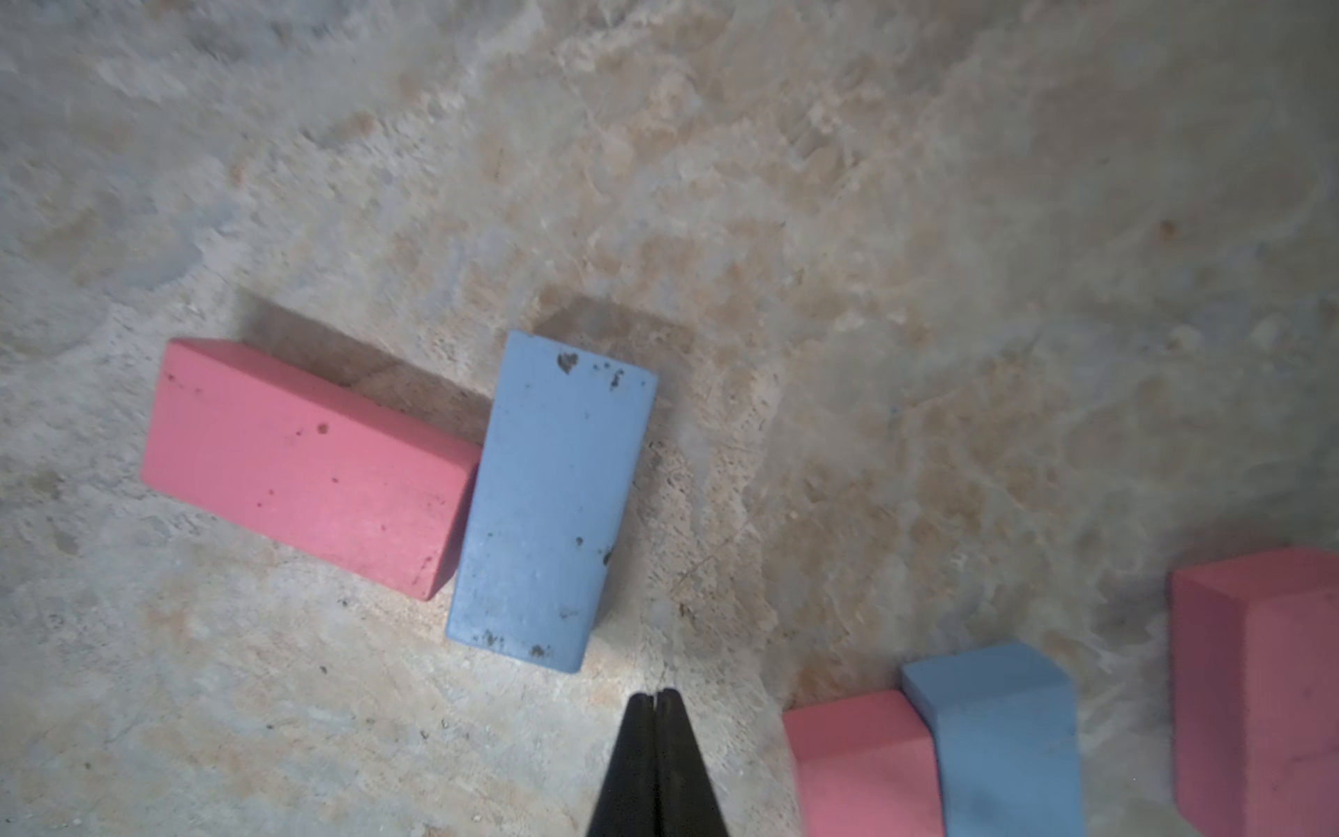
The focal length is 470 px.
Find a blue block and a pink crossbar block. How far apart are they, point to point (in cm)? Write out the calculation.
Blue block: pixel (569, 416), depth ~ 8.8 cm
Pink crossbar block: pixel (272, 448), depth ~ 9.0 cm
Difference across the image ~ 5.8 cm
Depth difference = 9.0 - 8.8 = 0.2 cm
Total distance = sqrt(difference across the image**2 + depth difference**2) = sqrt(5.8**2 + 0.2**2) = 5.8 cm
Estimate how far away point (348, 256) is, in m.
0.098
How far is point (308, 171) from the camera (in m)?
0.095
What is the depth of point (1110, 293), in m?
0.096
